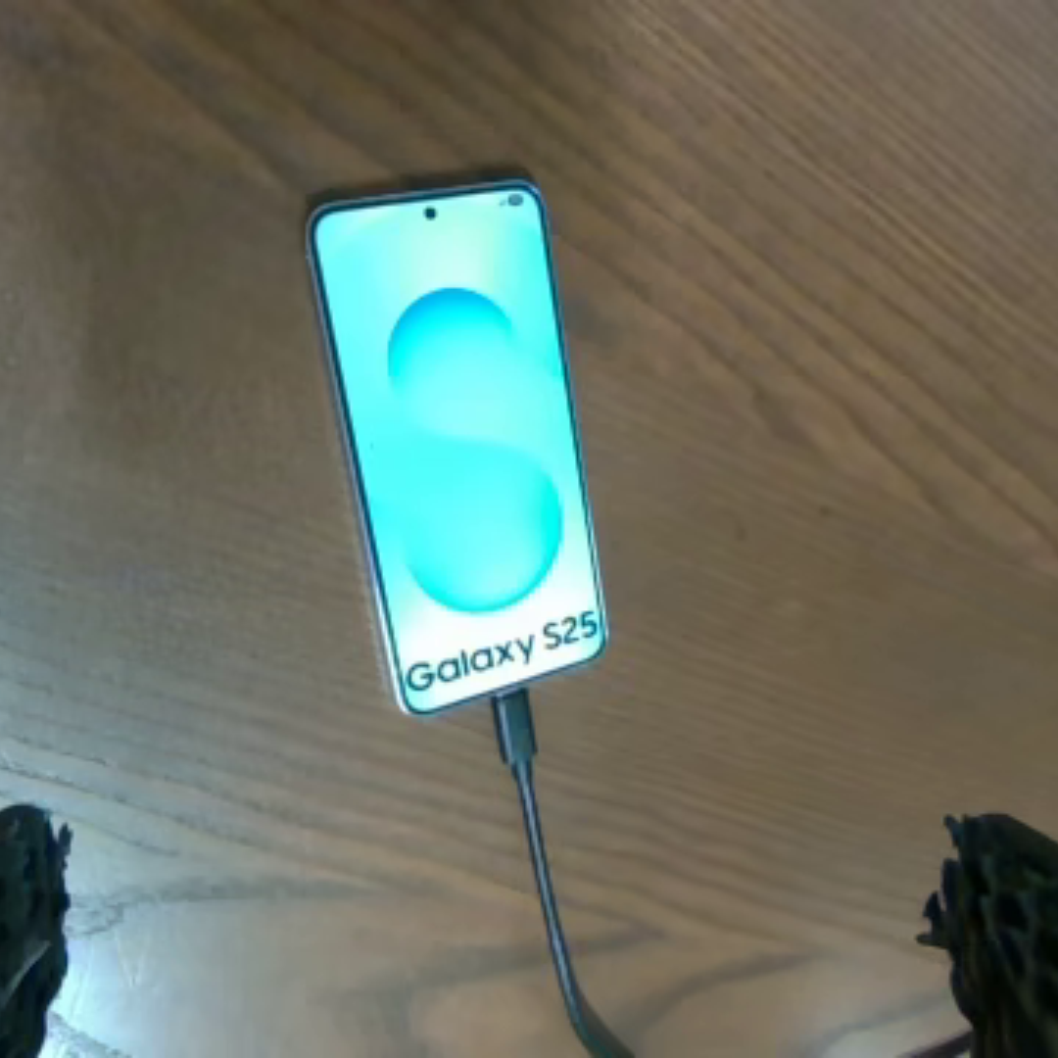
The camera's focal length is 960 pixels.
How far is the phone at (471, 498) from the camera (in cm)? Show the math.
Actual size ≈ 14.5 cm
Edges: (420, 191), (503, 689)
Size in the image = √((503 - 420)² + (689 - 191)²) = 505 px
Depth = focal length × actual size / size in the image = 960 × 14.5 / 505 = 27.6 cm
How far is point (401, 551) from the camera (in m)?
0.270
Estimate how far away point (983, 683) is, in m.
0.396
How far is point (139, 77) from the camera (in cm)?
23.2
